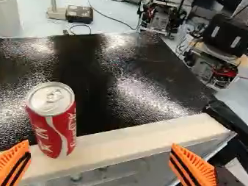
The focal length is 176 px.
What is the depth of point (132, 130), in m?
0.31
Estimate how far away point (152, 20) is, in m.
2.21
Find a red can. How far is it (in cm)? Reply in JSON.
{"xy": [53, 126], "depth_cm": 21.0}
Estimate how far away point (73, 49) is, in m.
0.46
